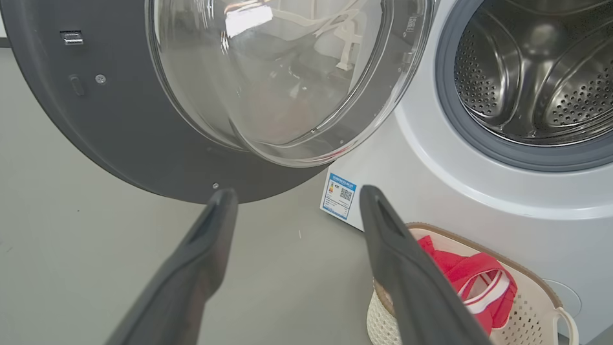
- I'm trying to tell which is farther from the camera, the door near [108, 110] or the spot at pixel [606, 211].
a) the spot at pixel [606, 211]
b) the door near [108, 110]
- a
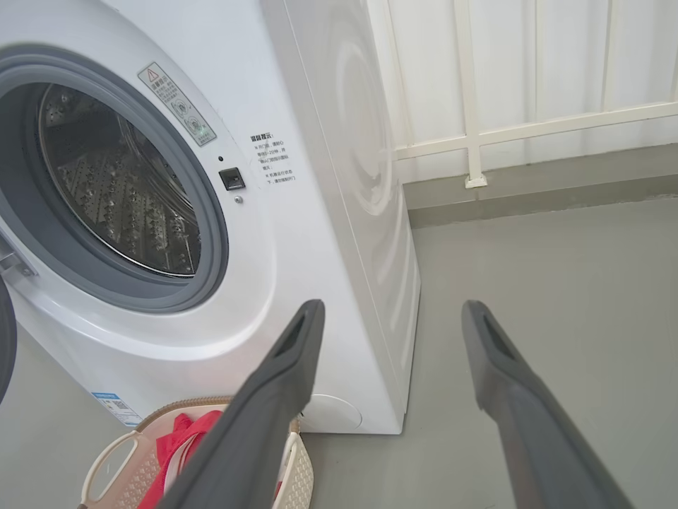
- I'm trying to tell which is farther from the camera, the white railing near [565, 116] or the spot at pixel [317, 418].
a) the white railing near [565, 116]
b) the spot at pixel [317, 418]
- a
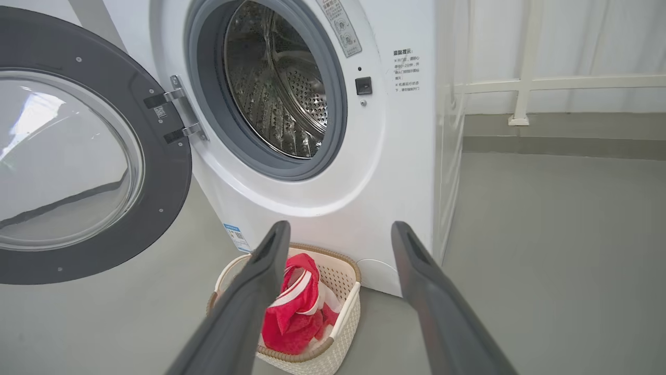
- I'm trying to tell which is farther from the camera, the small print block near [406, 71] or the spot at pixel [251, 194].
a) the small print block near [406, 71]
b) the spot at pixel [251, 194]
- b
